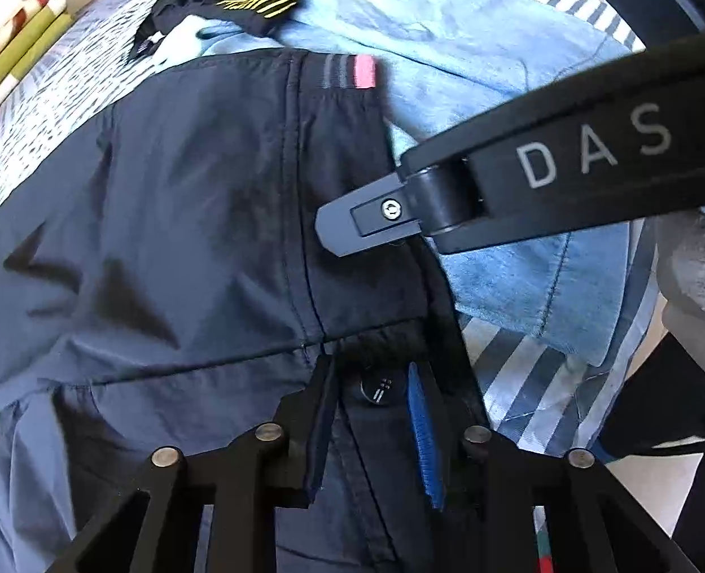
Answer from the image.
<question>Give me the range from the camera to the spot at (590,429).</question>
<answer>11.6cm.</answer>
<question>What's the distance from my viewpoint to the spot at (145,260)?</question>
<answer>15.7cm.</answer>
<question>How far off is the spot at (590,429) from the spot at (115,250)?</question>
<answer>25.4cm.</answer>
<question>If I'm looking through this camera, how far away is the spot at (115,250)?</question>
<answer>16.6cm.</answer>
